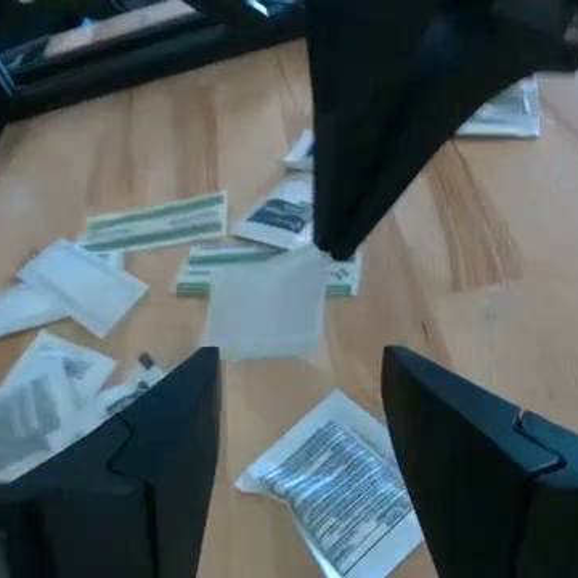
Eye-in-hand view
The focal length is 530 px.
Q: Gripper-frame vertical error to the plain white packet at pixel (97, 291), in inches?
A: down 1.6 inches
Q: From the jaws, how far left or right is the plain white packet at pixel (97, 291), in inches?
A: left 3.7 inches
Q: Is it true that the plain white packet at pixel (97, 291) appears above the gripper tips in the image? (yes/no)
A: yes
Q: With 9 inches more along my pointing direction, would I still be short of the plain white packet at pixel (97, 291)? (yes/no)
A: no
